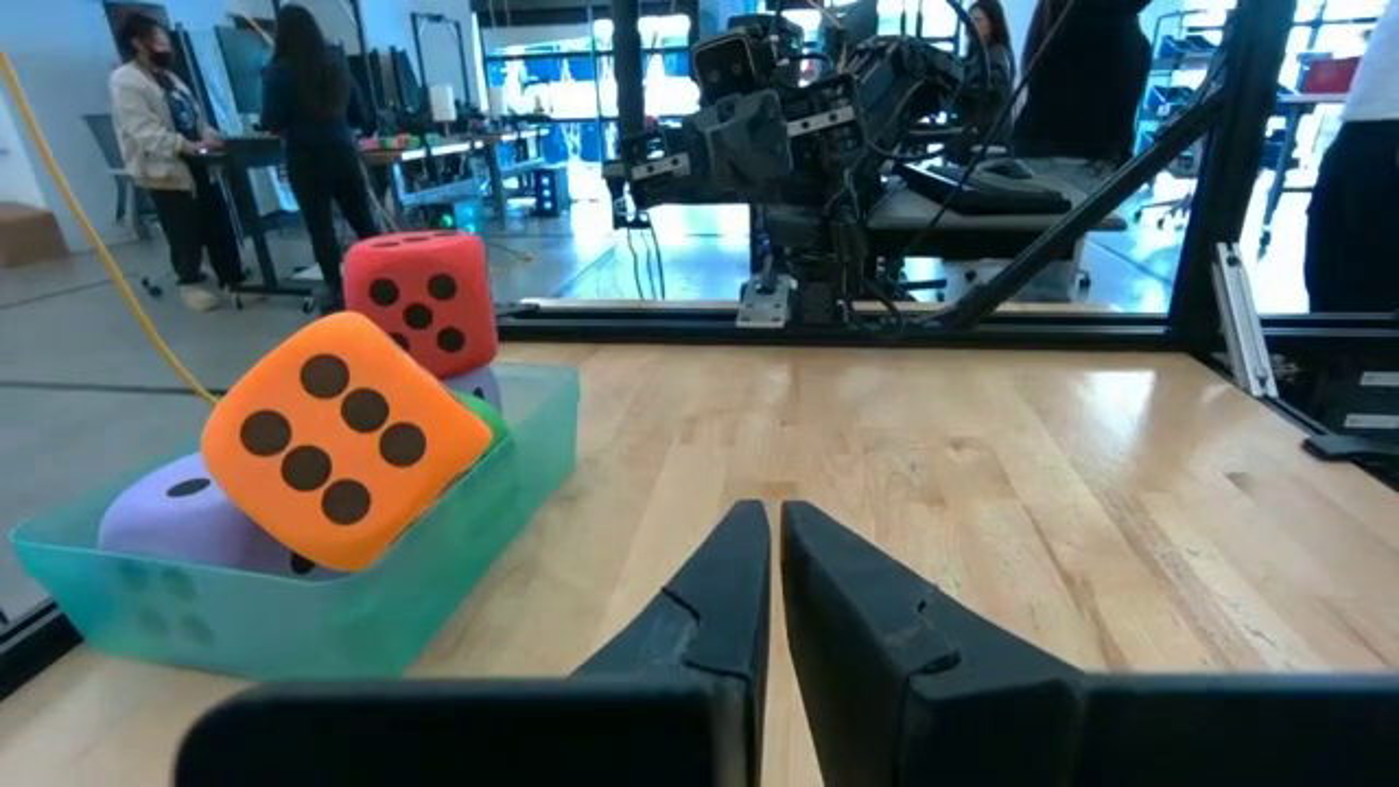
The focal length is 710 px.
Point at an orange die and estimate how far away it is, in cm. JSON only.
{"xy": [342, 436], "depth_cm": 27.6}
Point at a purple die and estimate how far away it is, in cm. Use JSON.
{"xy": [171, 521], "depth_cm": 30.4}
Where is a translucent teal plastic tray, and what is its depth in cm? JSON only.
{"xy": [259, 626], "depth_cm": 29.9}
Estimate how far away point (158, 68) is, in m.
3.376
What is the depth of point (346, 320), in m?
0.288
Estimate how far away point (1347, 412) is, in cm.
69.6
